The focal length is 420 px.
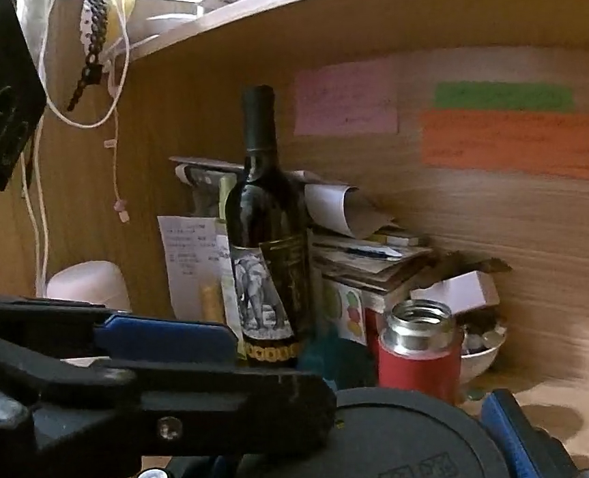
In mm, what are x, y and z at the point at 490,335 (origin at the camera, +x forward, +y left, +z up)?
(362, -185, -90)

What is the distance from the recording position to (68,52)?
1.193 ft

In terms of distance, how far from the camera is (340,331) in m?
0.418

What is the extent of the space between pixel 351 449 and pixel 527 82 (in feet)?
1.271

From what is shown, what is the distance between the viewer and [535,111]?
0.345 m

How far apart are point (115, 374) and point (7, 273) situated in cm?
39.0

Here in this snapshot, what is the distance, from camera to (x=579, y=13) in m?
0.203

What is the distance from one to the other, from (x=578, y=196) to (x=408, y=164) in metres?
0.188

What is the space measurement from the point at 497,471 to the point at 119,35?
0.456 metres

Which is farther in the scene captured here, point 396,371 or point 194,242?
point 194,242

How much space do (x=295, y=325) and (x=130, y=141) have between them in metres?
0.278

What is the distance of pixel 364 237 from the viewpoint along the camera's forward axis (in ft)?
1.397

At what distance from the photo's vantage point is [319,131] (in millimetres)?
522

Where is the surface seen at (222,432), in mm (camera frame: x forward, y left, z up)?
(73, 15, -36)

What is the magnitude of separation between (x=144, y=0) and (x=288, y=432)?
1.639 feet

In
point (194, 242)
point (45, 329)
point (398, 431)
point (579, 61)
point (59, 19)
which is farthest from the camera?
point (194, 242)

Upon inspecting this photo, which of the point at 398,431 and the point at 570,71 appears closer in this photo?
the point at 398,431

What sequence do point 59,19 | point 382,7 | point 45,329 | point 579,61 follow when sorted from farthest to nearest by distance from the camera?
point 59,19 → point 579,61 → point 382,7 → point 45,329

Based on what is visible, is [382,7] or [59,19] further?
[59,19]

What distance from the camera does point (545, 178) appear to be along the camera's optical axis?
0.354m

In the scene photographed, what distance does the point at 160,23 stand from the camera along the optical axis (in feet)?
1.293

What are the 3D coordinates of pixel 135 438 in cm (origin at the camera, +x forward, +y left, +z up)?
(6.4, 2.9, -3.3)

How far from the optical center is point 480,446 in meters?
0.078
